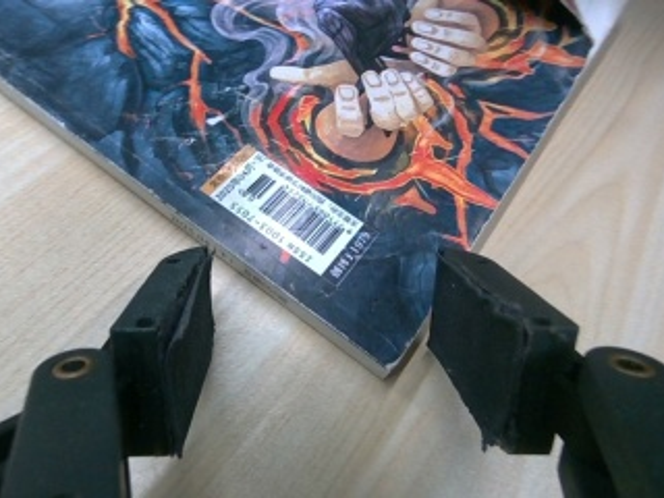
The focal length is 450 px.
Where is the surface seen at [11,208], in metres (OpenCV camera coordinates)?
(-0.087, -0.011, 0.114)

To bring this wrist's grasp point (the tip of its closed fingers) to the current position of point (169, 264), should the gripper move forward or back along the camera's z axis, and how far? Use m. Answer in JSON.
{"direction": "back", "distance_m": 0.030}

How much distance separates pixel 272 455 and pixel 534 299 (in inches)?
2.44

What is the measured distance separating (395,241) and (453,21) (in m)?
0.10

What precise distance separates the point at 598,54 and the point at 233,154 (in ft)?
0.49

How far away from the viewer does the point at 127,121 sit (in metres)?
0.12

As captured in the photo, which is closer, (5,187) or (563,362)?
(563,362)

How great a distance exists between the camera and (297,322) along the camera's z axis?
0.11m

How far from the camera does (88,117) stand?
123mm

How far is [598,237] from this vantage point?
140 mm

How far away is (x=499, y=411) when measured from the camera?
0.08 meters

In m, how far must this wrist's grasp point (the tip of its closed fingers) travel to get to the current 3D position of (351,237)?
0.01

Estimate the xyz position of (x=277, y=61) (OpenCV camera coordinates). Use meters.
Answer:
(-0.018, -0.061, 0.144)

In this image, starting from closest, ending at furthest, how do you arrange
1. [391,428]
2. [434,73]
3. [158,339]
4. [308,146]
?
[158,339] → [391,428] → [308,146] → [434,73]

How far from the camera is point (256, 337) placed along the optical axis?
4.29 inches

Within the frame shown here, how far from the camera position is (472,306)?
0.08m

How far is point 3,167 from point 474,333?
0.13m

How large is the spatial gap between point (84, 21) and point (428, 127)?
0.12 meters

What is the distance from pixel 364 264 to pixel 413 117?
0.05 m

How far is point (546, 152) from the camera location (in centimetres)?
15.3

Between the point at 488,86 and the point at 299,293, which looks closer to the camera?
the point at 299,293

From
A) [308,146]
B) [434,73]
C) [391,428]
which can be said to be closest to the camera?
[391,428]

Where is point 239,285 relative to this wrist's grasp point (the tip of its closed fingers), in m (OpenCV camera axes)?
(-0.022, 0.002, 0.001)

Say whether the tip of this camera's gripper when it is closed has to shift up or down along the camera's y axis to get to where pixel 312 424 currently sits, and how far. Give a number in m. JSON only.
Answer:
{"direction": "down", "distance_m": 0.032}

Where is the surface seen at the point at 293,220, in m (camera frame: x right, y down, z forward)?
(-0.010, -0.007, 0.117)

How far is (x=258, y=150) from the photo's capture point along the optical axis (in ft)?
0.41

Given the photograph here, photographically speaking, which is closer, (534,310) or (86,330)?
(534,310)
